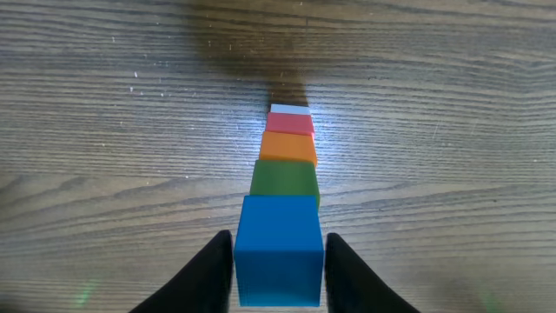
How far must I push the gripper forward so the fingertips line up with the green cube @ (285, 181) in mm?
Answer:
The forward offset of the green cube @ (285, 181) from the gripper's fingertips along the tool axis is 28 mm.
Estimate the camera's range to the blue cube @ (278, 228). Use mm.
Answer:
Along the camera's viewing axis, the blue cube @ (278, 228) is 85 mm out.
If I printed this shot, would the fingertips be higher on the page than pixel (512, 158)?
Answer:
No.
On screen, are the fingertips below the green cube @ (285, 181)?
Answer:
Yes.
